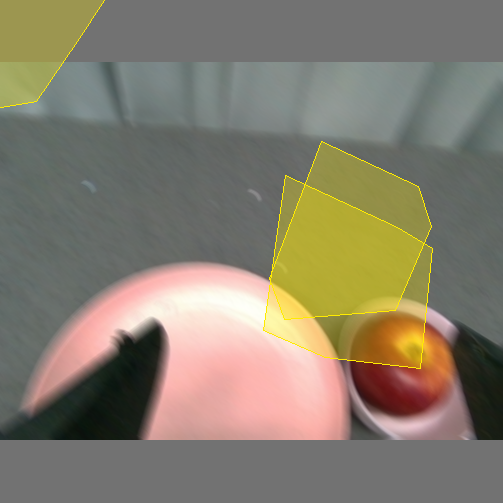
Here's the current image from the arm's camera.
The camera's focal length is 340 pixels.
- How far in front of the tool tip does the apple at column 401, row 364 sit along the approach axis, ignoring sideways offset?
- about 10.0 centimetres
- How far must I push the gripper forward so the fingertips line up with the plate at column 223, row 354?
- about 13.9 centimetres
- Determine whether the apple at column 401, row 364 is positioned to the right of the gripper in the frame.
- yes
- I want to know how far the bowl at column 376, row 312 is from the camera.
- about 30.3 centimetres
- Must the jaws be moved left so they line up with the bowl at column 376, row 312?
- no
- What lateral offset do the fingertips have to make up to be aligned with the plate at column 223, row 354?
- left: 5.2 centimetres
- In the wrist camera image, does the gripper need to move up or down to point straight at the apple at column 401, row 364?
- down
